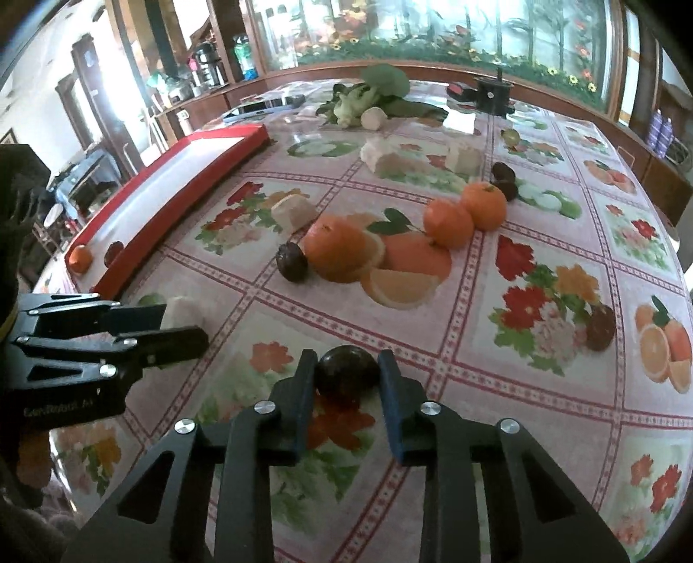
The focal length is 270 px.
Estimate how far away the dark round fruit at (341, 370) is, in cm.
11.6
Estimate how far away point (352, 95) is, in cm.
29.6
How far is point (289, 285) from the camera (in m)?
0.165
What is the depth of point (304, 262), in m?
0.158
